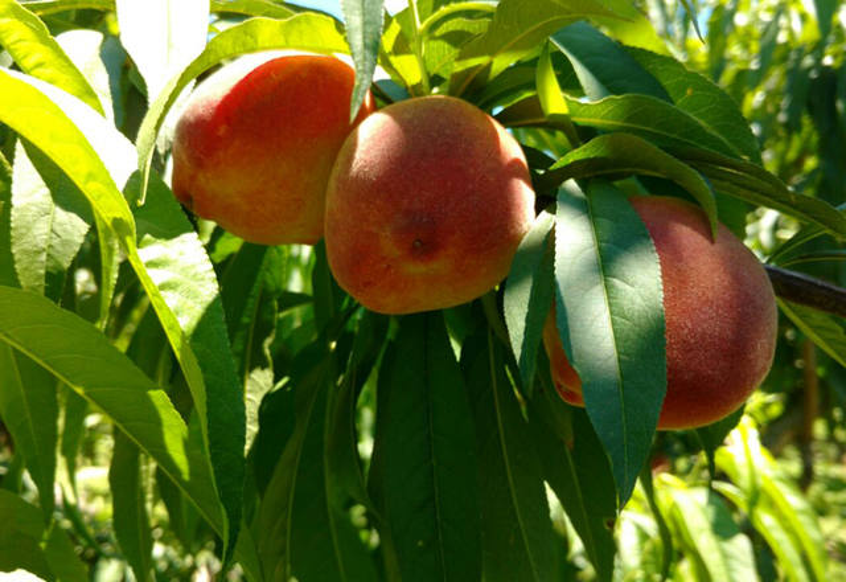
Measured from the camera, point [24, 184] is 47.6 cm away.
The straight-line distance between the green leaf at [201, 333] and the ripe peach at [697, 318] is 16.8 cm.
The green leaf at [201, 333] is at a depth of 41.6 cm.
The Euclidean distance from point [530, 4] to point [99, 349] measures 18.7 cm.
The ripe peach at [697, 318] has a depth from the camera of 47.0 cm.
